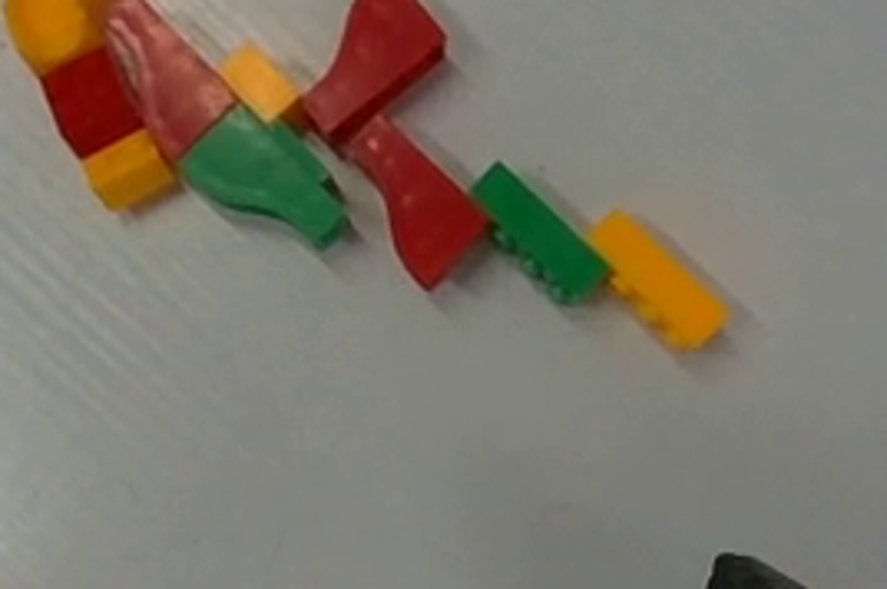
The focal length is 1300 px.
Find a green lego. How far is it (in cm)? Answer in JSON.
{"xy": [531, 229], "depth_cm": 26.2}
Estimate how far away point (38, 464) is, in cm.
28.2
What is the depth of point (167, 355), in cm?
28.0
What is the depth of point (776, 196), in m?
0.274
